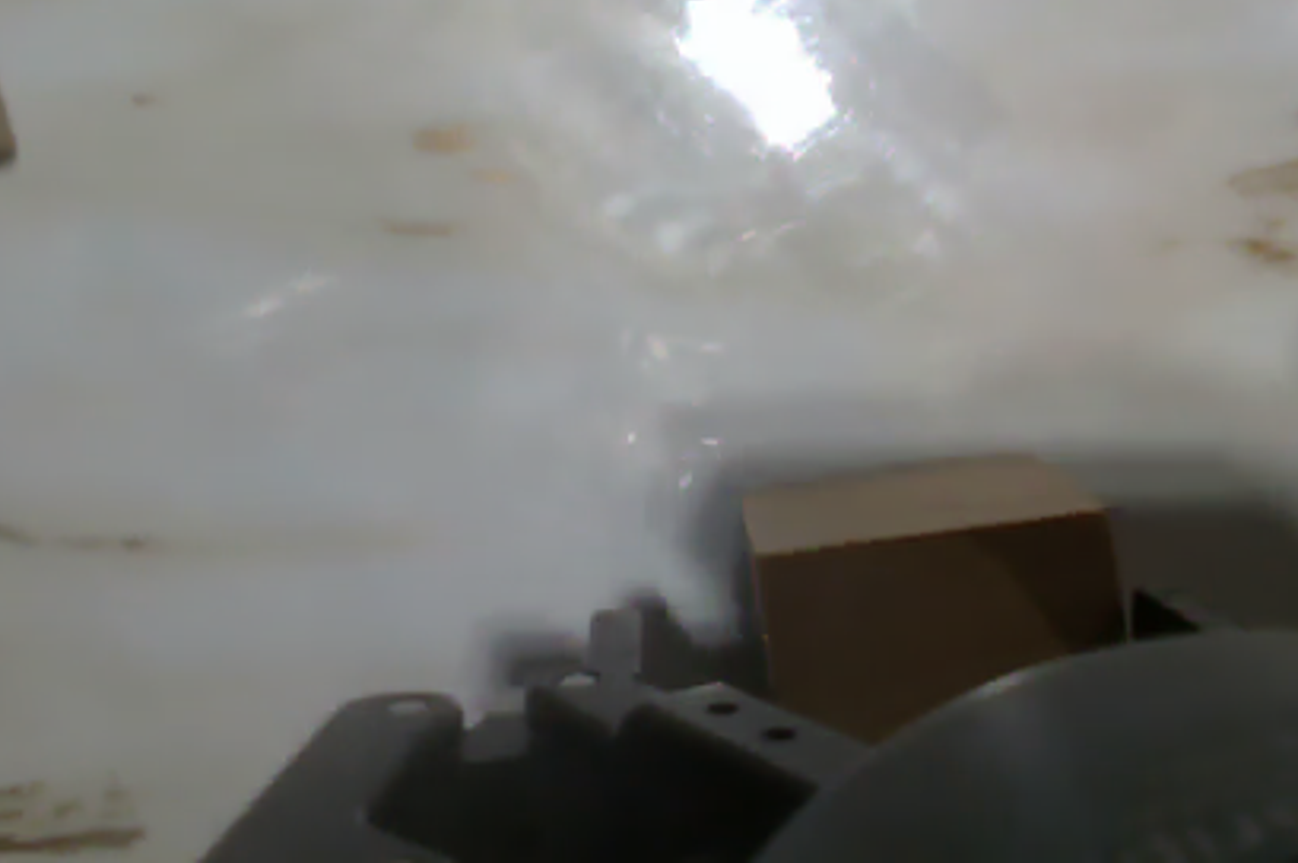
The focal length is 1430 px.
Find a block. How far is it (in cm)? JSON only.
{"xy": [937, 563], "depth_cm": 19.1}
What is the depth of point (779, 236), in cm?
25.2
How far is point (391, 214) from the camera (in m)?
0.257
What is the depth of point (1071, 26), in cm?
24.7
